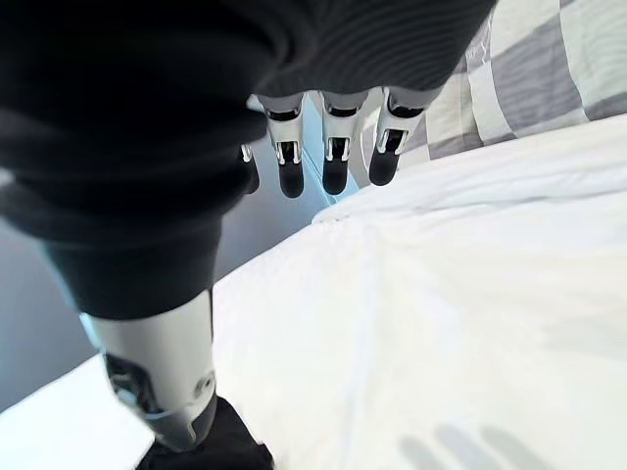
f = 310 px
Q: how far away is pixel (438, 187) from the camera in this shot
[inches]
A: 22.6 inches.
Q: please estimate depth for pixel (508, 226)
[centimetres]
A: The camera is 37.6 centimetres from pixel (508, 226).
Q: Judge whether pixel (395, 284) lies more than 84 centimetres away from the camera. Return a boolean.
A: False
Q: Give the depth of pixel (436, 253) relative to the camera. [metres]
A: I'd say 0.413 metres.
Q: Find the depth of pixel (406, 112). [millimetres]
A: Maybe 128 millimetres.
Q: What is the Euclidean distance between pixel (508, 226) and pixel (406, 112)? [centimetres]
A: My estimate is 32.7 centimetres.
